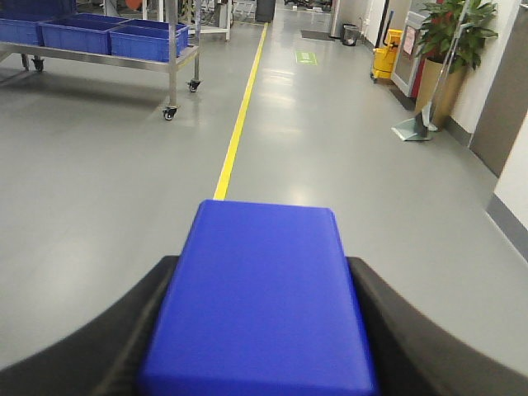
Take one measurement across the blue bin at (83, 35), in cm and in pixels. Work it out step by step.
Actual size ≈ 45.7 cm
Opposite edges: (42, 30), (109, 39)
Size in pixels = √((109 − 42)² + (39 − 30)²) = 68 px
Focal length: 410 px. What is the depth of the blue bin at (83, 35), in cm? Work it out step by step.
Depth = focal length × actual size / size in pixels = 410 × 45.7 / 68 = 275.5 cm
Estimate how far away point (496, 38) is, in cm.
274.4
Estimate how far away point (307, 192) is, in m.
2.204
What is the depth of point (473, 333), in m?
1.463
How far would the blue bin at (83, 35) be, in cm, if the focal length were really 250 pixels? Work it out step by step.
Depth = focal length × actual size / size in pixels = 250 × 45.7 / 68 = 168.0 cm
